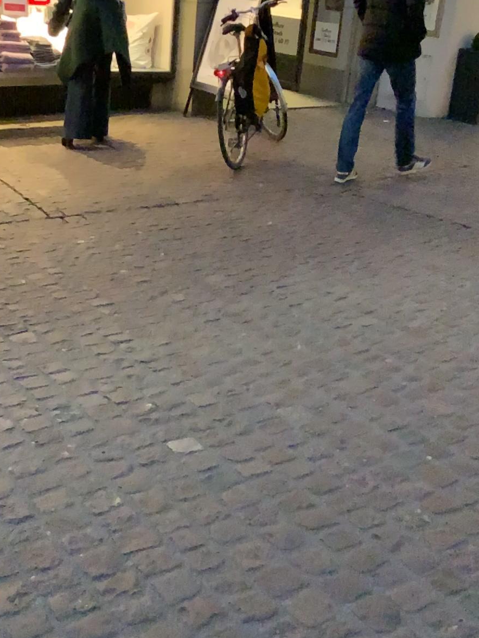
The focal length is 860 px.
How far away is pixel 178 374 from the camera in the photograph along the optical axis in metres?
3.04

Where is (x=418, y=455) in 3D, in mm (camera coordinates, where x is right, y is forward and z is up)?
(530, 2554, -404)

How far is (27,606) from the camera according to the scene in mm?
1846

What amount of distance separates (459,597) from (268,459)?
728 mm

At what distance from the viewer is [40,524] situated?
2.14 m

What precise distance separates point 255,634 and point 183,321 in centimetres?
188

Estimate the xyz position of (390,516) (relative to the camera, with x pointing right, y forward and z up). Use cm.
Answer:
(39, 224, -51)

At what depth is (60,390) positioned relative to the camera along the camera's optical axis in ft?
9.43

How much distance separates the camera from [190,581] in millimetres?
1948

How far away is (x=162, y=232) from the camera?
4776 mm

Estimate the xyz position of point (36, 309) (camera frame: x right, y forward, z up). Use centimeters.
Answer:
(-86, 362, 4)

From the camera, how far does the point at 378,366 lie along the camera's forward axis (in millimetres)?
3169

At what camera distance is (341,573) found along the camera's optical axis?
200cm

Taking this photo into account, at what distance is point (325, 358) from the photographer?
323 centimetres
